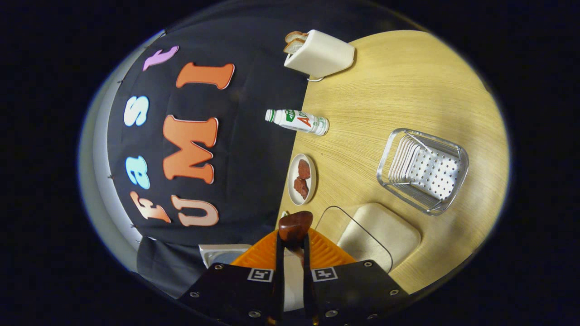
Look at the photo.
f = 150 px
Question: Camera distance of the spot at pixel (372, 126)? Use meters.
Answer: 0.269 m.

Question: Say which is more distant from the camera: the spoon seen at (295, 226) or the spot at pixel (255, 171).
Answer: I'd go with the spot at pixel (255, 171).

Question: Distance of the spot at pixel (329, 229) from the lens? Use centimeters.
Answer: Around 37.4 cm.

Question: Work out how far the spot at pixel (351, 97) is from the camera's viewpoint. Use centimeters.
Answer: Roughly 32.5 cm from the viewpoint.

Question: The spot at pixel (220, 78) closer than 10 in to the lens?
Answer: Nope

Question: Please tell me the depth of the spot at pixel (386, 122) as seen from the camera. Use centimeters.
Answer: It's 23.1 cm away.

